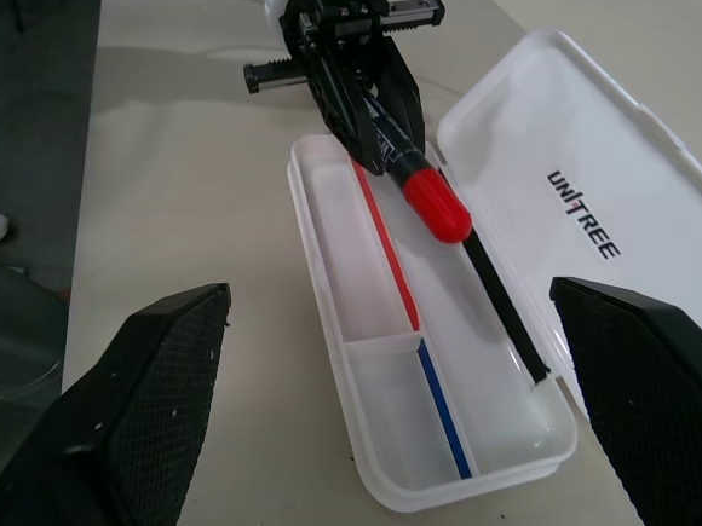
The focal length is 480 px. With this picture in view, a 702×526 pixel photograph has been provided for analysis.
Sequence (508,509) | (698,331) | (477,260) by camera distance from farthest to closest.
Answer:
(477,260) > (508,509) > (698,331)

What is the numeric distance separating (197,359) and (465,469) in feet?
0.469

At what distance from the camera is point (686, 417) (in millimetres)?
62

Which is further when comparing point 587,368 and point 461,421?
point 461,421

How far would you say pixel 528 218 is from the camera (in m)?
0.255

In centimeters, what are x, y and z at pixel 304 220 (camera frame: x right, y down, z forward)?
(-2.6, -2.3, 26.2)

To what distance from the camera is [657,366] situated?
0.068 meters

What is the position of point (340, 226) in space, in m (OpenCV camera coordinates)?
(-0.006, -0.021, 0.273)

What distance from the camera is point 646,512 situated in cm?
7.0

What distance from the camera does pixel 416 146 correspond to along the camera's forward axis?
0.230 m

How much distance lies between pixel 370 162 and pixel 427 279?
0.230ft

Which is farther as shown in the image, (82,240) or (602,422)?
(82,240)

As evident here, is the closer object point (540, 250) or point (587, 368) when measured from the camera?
point (587, 368)

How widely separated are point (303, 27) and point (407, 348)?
0.538 ft

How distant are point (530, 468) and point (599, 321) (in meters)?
0.123

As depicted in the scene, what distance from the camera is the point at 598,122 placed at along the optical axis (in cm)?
23.2

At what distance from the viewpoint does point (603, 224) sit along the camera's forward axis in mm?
224

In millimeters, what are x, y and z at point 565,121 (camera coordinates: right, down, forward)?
(112, -74, 246)

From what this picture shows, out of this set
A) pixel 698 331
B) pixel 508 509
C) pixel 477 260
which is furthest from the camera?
pixel 477 260

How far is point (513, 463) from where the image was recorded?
0.193 meters

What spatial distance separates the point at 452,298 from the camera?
245 mm

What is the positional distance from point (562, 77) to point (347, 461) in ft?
0.717

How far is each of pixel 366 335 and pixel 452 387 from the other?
0.046 m
